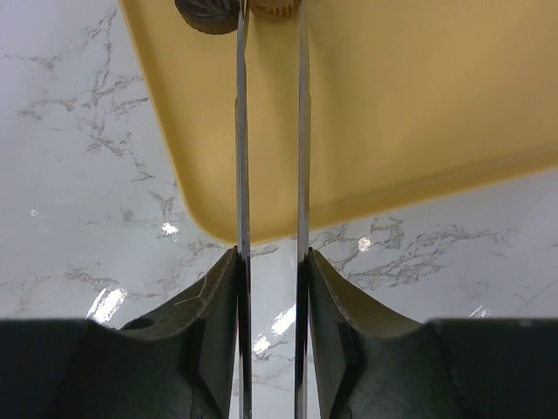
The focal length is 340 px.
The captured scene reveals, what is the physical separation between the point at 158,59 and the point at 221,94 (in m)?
0.042

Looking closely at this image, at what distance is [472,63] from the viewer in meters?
0.171

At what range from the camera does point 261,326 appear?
0.709ft

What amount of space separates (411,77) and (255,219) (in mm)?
115

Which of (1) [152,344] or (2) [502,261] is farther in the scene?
(2) [502,261]

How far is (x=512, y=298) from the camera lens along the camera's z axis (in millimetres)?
189

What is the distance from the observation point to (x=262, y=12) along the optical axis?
179 mm

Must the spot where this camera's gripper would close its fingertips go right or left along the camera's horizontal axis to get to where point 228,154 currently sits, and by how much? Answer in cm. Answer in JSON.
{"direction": "left", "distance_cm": 2.6}

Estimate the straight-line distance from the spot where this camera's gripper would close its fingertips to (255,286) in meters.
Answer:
0.070

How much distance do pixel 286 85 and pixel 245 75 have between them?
23 millimetres

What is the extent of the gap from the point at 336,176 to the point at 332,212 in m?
0.020

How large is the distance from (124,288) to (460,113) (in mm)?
229

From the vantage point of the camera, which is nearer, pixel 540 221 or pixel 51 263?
pixel 540 221

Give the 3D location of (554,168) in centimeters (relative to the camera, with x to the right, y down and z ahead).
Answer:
(13.8, -2.1, 16.8)

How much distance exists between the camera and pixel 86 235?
0.740 feet

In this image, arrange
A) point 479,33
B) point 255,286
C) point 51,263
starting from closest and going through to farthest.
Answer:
point 479,33 → point 255,286 → point 51,263

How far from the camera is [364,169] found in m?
0.188

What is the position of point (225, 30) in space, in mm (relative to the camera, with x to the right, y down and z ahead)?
(-28, -97, 182)

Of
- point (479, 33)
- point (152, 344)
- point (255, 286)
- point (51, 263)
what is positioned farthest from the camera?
point (51, 263)

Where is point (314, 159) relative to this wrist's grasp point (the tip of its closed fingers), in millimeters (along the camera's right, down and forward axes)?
(23, -49, 43)

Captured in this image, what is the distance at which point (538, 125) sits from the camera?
0.171 meters

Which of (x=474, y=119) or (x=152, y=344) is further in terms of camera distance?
(x=474, y=119)

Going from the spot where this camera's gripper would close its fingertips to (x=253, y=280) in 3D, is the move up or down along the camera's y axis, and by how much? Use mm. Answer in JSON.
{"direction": "down", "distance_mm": 23}

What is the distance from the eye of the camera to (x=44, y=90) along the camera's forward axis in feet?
0.699

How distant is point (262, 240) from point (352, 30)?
12.2 cm

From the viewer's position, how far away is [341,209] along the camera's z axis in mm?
192

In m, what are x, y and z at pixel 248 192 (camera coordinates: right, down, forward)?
(-0.017, -0.010, 0.200)
